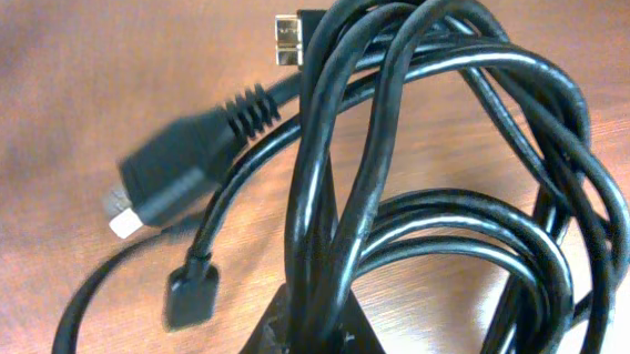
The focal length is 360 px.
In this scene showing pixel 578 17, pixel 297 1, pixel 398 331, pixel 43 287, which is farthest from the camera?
pixel 578 17

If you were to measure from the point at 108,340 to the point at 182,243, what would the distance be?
6.6 centimetres

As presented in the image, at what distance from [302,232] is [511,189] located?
292 mm

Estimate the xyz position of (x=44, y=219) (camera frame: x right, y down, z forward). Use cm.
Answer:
(-15.8, 2.5, 21.2)

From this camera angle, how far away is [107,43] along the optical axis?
0.804 feet

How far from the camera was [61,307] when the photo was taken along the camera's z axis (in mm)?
205

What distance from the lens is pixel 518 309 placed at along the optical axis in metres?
0.135

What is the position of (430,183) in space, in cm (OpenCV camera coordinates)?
(9.4, 0.5, 29.1)

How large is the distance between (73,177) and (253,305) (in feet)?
0.448

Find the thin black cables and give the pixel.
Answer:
(410,232)

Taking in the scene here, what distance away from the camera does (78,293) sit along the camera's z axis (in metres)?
0.209

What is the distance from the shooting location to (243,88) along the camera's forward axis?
0.869ft

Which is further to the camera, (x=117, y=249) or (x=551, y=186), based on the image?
(x=117, y=249)

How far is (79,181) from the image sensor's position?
0.728ft

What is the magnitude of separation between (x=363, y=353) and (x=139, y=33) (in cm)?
26.6

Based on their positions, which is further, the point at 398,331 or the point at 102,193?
the point at 398,331

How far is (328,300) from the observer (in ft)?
0.245

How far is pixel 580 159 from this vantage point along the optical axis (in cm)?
11.3
